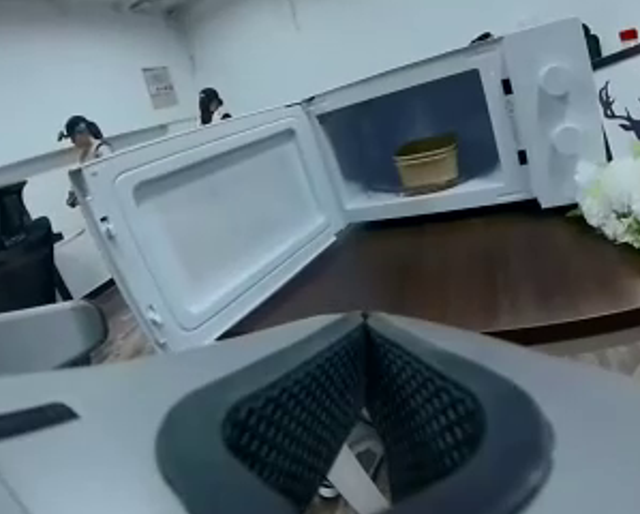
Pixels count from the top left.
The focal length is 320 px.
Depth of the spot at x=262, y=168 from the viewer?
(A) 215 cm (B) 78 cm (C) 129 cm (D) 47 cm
D
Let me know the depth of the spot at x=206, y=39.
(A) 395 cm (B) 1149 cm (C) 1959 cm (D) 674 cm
A
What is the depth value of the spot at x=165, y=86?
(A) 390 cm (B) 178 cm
A
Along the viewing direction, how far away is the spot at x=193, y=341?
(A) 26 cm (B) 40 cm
B
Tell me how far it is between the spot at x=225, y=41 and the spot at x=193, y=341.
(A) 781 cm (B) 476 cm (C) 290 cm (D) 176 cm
B
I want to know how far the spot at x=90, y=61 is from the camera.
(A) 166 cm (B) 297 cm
B
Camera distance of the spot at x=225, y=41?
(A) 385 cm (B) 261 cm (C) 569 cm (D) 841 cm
A
